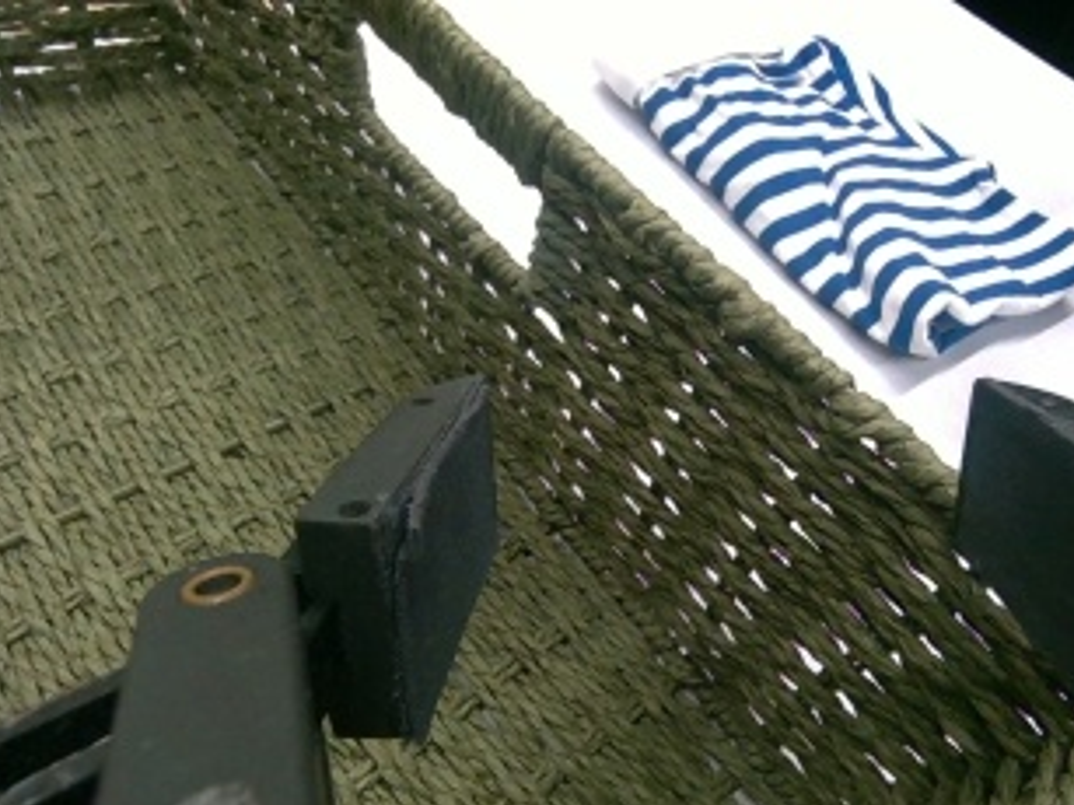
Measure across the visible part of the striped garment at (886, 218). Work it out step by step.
Real span ~ 18.8 cm
Edges: (692, 68), (1010, 314)
Apparent span = sqrt((1010 - 692)**2 + (314 - 68)**2) = 402 px
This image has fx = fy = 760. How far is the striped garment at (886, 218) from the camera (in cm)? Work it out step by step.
Distance from the camera = focal length * real span / apparent span = 760 * 18.8 / 402 = 35.5 cm
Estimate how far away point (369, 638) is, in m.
0.070
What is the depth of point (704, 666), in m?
0.200
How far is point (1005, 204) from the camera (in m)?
0.372
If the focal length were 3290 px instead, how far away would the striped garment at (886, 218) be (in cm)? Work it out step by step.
Distance from the camera = focal length * real span / apparent span = 3290 * 18.8 / 402 = 153.9 cm
